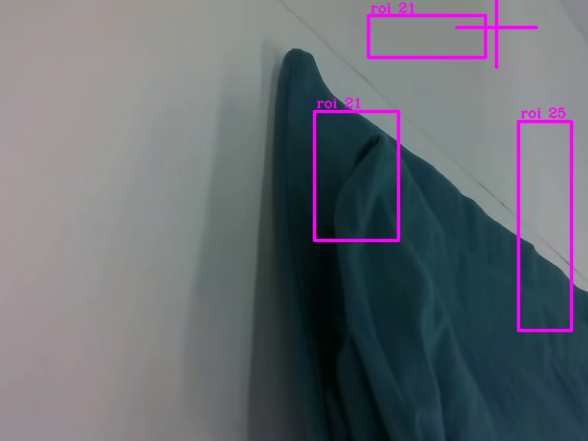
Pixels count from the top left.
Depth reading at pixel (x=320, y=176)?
281 mm

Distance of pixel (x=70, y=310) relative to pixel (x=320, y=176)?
146 mm

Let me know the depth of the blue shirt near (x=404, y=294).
253 mm

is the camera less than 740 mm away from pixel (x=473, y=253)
yes

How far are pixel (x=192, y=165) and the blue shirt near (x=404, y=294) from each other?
110 mm

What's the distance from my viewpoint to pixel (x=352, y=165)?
303 mm

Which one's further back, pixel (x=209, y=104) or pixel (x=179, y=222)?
pixel (x=209, y=104)

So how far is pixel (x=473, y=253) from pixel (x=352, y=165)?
128 mm

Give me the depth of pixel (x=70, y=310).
171 mm

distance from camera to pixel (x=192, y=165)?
227 mm

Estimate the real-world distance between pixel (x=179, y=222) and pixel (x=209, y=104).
63 mm

